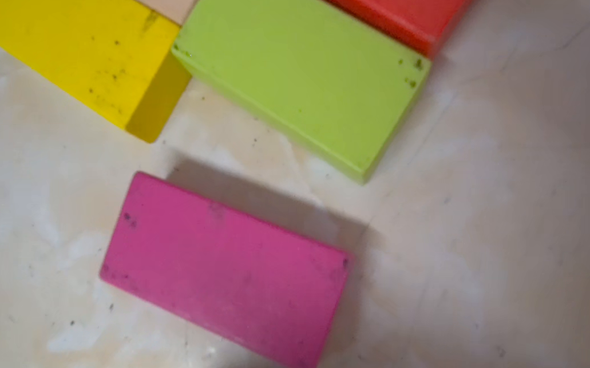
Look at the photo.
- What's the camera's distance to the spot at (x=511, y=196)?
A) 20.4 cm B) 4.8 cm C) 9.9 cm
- C)
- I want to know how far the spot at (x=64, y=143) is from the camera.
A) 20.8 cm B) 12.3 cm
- B)
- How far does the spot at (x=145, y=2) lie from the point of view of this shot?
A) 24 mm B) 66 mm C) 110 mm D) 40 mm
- C)
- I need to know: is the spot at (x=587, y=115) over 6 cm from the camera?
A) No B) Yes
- B)
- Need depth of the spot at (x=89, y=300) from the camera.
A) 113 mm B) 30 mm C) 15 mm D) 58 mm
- A)
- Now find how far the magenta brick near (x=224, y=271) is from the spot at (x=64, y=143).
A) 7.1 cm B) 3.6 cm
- A)
